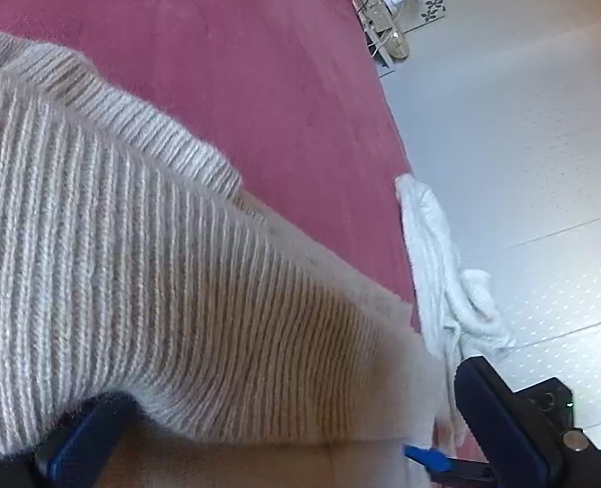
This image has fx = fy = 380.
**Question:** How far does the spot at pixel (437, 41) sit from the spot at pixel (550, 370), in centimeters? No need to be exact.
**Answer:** Somewhere around 159 centimeters.

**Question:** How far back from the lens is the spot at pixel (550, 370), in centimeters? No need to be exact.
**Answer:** Looks like 110 centimeters.

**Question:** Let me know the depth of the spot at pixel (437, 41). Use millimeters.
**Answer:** Roughly 1679 millimeters from the viewpoint.

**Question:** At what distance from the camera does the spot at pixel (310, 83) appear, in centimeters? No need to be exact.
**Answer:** Its depth is about 45 centimeters.

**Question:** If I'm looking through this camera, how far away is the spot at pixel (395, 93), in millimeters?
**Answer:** The spot at pixel (395, 93) sits about 1750 millimeters away.

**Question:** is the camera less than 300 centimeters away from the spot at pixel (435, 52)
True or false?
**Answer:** True.

